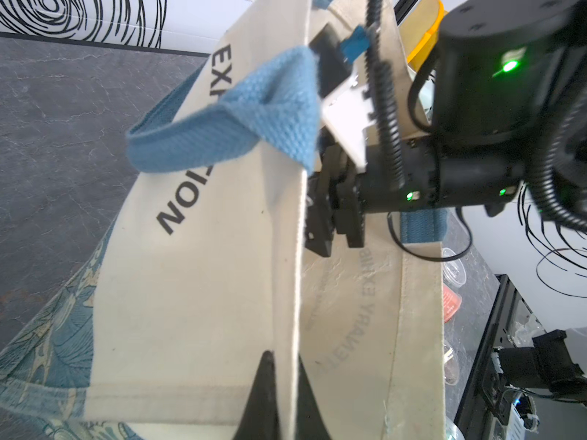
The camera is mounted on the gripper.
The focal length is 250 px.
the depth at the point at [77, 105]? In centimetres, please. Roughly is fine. It's 29 cm away.
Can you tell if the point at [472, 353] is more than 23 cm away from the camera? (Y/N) Y
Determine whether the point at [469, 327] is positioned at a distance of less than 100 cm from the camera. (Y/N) Y
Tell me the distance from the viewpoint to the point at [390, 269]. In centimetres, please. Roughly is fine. Around 24 cm.
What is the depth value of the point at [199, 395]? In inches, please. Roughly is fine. Its depth is about 4 in.
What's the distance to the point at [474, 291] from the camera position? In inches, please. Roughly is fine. Around 24 in.
